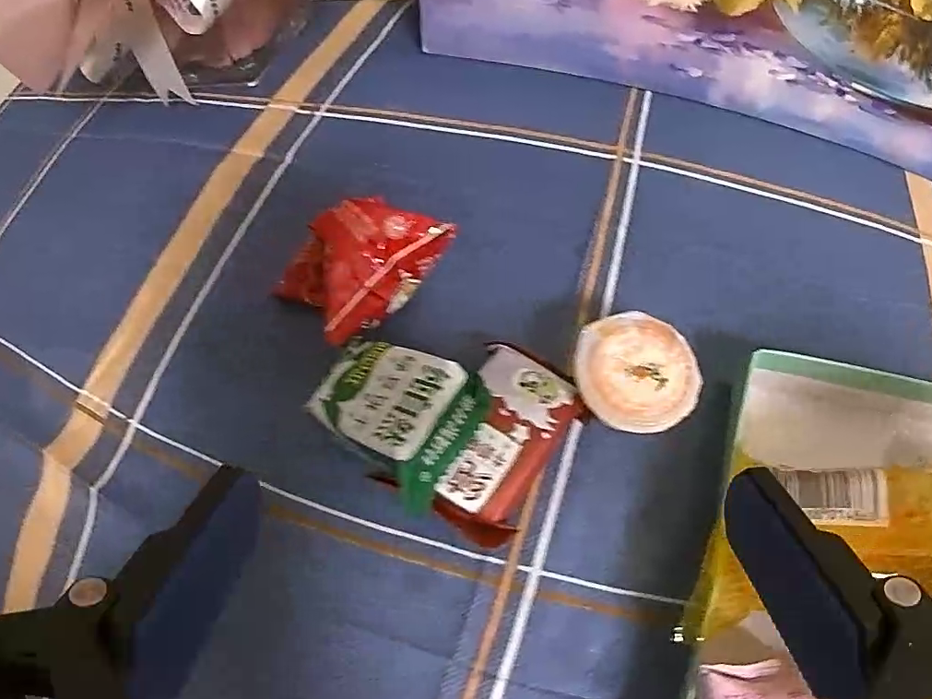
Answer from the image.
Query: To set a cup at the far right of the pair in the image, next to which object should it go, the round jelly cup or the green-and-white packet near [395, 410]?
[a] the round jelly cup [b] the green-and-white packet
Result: [a] the round jelly cup
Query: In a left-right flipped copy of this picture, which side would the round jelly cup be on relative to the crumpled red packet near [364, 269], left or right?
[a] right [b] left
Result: [b] left
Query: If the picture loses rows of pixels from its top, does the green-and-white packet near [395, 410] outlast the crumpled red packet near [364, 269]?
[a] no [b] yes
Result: [b] yes
